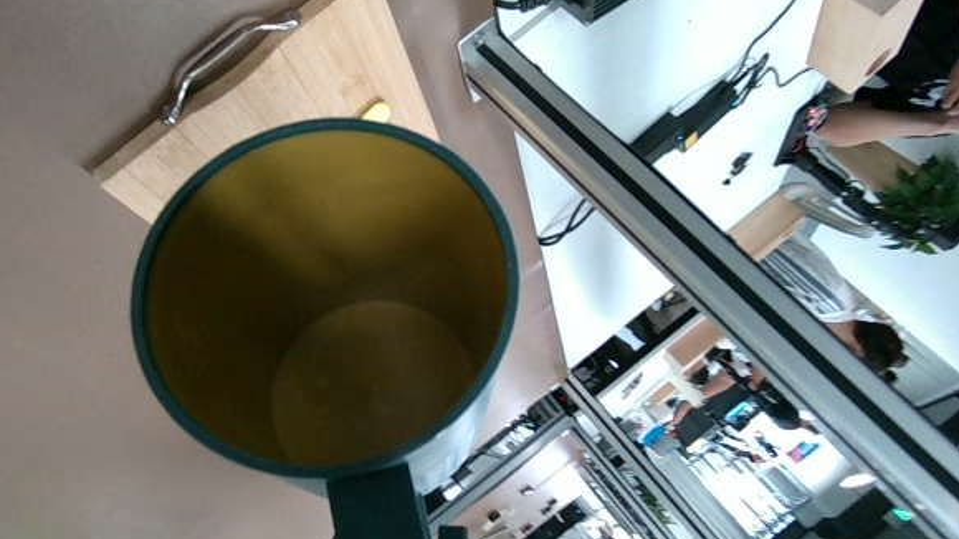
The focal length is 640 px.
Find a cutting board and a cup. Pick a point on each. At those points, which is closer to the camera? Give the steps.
Cutting board: pixel (341, 63), depth ≈ 47.8 cm
Cup: pixel (323, 311), depth ≈ 20.7 cm
Comparison: 20.7 < 47.8
Closer to the camera: cup
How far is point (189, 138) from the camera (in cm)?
44.6
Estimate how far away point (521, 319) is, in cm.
117.2
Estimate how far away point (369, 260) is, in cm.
18.8
